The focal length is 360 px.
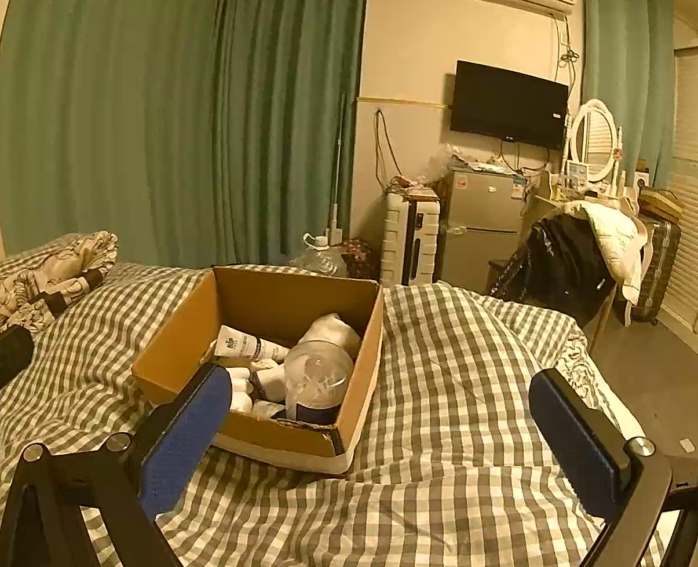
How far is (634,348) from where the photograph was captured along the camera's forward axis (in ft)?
5.150

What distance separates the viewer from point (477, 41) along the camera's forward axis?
5.570 feet

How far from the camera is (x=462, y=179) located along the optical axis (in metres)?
1.687

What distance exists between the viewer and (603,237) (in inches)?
36.50

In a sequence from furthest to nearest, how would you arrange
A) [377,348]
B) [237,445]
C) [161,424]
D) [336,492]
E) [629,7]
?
[629,7], [377,348], [237,445], [336,492], [161,424]

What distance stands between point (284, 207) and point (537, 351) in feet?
6.572

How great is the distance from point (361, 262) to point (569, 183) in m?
1.344

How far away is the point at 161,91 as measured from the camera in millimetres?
1397

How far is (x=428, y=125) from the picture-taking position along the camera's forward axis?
1.938 metres

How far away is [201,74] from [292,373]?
7.009ft

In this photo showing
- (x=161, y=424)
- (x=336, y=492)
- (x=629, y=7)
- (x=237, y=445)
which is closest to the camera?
(x=161, y=424)

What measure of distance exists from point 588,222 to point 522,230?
908 mm

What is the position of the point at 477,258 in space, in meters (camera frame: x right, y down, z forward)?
(0.685, -0.131, 1.831)

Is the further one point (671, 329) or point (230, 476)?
point (671, 329)

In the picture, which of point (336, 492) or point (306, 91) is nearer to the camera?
point (336, 492)

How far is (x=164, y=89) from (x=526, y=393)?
1.902 m

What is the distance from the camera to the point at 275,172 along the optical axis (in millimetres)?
2171

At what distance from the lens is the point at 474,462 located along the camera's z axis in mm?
268

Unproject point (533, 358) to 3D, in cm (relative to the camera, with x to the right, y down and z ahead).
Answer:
(20.3, 8.7, 35.5)

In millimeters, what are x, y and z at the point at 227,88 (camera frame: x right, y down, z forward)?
(-803, -1222, 1950)

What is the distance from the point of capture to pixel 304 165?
215.8 centimetres

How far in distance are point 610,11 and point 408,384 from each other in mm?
2700

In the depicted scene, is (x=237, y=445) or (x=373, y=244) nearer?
(x=237, y=445)
